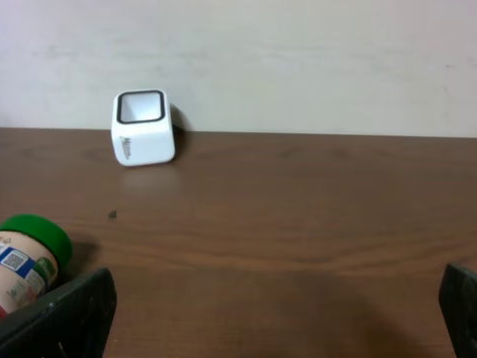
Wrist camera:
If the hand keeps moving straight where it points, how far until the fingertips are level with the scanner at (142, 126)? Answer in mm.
approximately 390 millimeters
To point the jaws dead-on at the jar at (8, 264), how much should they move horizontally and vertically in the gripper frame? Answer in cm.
left 20.3 centimeters, down 9.0 centimeters
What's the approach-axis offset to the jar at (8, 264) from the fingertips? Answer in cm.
approximately 12.1 centimeters
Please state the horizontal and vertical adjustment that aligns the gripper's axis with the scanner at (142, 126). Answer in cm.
left 19.6 centimeters, down 5.8 centimeters
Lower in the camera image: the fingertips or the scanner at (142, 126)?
the fingertips
